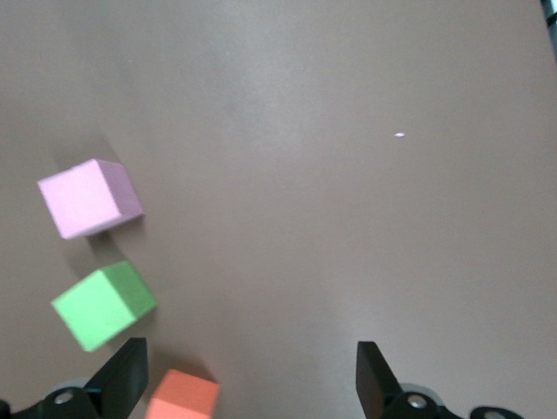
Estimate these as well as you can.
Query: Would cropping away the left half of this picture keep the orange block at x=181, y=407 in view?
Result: no
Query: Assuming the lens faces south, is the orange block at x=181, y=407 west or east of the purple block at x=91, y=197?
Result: west
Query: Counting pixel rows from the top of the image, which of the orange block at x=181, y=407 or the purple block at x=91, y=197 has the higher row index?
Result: the orange block
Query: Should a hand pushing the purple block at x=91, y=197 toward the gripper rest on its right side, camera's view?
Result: no
